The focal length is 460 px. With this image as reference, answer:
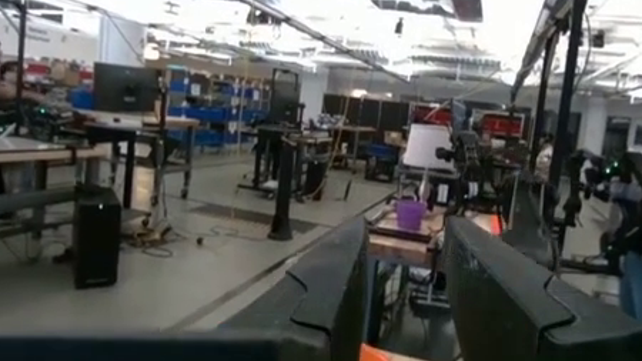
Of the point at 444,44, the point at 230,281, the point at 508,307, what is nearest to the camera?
the point at 508,307

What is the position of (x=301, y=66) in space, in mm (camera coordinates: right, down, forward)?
(-246, -1550, 6268)

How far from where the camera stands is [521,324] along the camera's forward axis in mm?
64

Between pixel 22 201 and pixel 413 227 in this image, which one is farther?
pixel 22 201

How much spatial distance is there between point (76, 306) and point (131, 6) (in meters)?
4.058

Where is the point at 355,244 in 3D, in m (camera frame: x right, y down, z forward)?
(0.007, 0.012, 0.087)

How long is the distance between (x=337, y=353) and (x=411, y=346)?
2688 millimetres

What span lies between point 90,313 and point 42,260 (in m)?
1.024

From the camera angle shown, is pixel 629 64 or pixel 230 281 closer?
pixel 230 281

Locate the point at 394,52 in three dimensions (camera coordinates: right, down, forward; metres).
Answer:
(0.955, -1.656, 5.835)

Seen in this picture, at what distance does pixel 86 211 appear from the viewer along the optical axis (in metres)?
3.310

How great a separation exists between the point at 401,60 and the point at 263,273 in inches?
132.19

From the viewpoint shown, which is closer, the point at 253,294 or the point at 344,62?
the point at 253,294

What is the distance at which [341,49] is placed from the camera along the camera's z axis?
5949 millimetres

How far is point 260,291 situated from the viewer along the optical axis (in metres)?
3.560

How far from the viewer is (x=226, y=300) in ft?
10.966

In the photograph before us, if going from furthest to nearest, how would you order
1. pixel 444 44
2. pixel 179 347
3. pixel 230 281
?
pixel 444 44 > pixel 230 281 > pixel 179 347

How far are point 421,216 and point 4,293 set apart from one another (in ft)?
8.910

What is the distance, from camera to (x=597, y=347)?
0.048 m

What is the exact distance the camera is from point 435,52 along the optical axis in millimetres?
5657

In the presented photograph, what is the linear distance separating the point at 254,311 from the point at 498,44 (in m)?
5.998

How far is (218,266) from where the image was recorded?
396.6 centimetres

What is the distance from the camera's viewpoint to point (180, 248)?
13.995 feet
